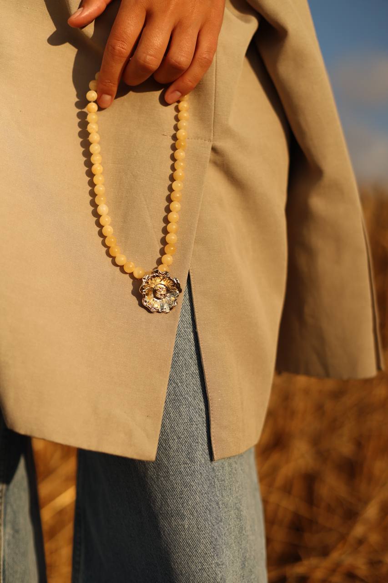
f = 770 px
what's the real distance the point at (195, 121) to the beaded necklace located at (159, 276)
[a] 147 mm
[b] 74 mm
a
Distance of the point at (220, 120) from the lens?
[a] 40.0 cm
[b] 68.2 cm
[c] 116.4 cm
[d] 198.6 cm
b
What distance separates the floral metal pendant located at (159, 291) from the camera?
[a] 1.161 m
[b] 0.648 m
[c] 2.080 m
b
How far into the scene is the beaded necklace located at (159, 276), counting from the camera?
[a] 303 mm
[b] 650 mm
b
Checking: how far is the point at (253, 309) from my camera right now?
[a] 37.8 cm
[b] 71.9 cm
b
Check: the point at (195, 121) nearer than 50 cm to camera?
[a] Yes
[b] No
b
